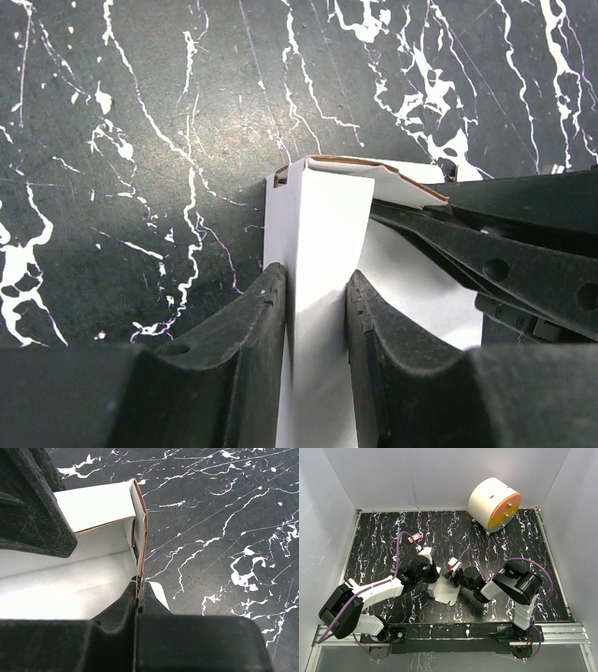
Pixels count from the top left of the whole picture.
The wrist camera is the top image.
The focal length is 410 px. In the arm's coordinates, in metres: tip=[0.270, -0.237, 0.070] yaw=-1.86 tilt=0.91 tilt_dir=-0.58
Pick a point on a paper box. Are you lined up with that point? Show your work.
Paper box: pixel (317, 218)
Going straight down, the gripper lands at: (315, 275)
Gap right in the picture ≈ -0.008 m
Gap up in the picture ≈ 0.022 m
Picture right, in the arm's axes = (cos(yaw), sin(yaw)) = (cos(-1.86), sin(-1.86)) = (-0.285, -0.958)
Picture up, in the arm's axes = (-sin(yaw), cos(yaw)) = (0.958, -0.285)
Move = gap right * picture right + gap up * picture up = -0.008 * (-0.285, -0.958) + 0.022 * (0.958, -0.285) = (0.023, 0.001) m
Target = tip + move = (0.270, -0.237) + (0.023, 0.001) = (0.293, -0.236) m
Length of the move = sqrt(0.023^2 + 0.001^2) = 0.023 m
Lined up (within 0.02 m)? 0.023 >= 0.02, so no
